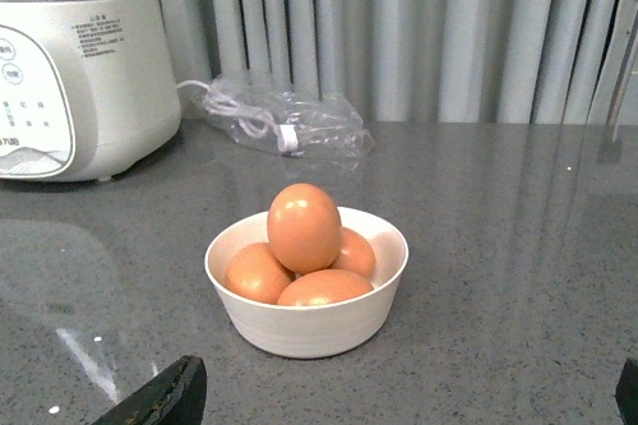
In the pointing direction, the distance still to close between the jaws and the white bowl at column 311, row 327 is 13.1 cm.
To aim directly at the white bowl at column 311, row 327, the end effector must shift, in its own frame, down.
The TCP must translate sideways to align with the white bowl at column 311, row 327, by 3.4 cm left.
